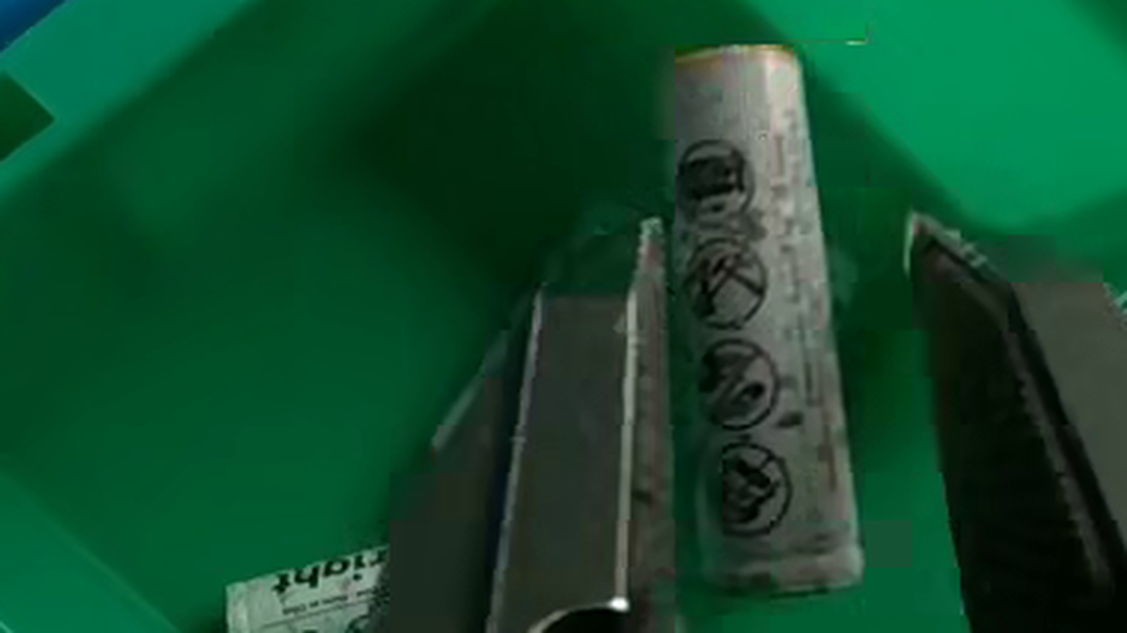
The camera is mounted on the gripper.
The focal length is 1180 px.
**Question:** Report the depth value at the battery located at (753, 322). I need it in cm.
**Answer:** 13

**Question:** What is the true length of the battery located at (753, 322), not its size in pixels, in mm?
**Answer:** 59

